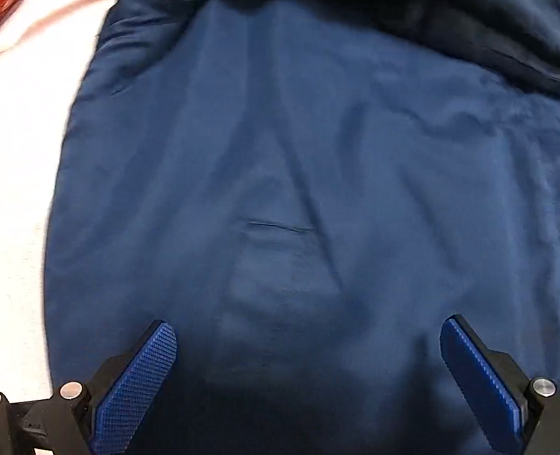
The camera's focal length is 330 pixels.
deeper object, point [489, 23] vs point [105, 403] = Point [489, 23].
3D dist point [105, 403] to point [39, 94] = 8.7 inches.
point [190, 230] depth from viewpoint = 5.1 inches.
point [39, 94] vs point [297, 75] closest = Point [297, 75].
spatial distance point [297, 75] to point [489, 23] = 4.7 inches.
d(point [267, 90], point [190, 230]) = 2.9 inches.
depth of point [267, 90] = 5.7 inches.
